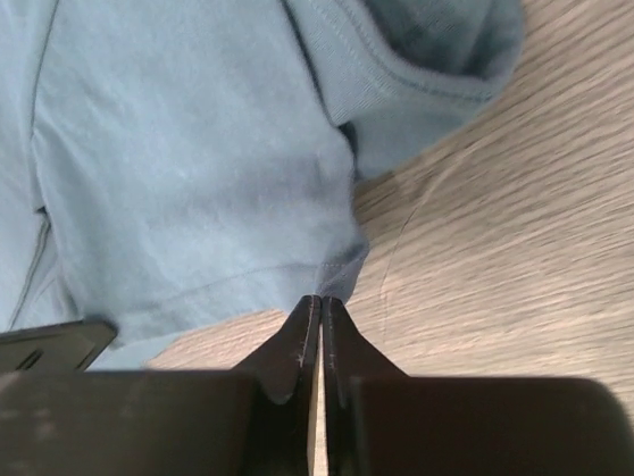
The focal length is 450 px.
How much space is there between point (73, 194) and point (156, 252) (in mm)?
58

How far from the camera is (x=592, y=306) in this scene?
0.143 m

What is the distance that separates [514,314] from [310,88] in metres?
0.108

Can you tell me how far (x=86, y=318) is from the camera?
27.3 centimetres

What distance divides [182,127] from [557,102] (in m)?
0.143

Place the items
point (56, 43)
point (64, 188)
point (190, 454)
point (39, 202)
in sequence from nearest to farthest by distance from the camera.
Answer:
point (190, 454) < point (56, 43) < point (64, 188) < point (39, 202)

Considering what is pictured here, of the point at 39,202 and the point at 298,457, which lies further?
the point at 39,202

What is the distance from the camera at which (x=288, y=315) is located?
0.741ft

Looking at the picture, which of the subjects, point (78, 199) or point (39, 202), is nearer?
point (78, 199)

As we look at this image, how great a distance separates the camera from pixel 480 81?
0.114m

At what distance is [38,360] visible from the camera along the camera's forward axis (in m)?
0.235

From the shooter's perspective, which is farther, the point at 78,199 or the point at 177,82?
the point at 78,199

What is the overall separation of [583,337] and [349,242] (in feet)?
0.289

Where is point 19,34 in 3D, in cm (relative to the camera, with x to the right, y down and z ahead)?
(-14.5, -9.9, 22.1)

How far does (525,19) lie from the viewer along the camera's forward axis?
119mm

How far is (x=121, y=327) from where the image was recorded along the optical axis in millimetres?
267

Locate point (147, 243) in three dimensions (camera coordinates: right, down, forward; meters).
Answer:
(-0.091, 0.003, 0.239)

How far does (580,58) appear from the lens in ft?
0.381

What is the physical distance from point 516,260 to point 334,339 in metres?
0.084

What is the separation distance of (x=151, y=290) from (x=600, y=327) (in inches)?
8.50

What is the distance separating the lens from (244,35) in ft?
0.507

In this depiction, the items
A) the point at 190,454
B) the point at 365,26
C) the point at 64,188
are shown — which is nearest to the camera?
the point at 190,454

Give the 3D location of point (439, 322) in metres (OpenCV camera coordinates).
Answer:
(0.050, 0.034, 0.179)
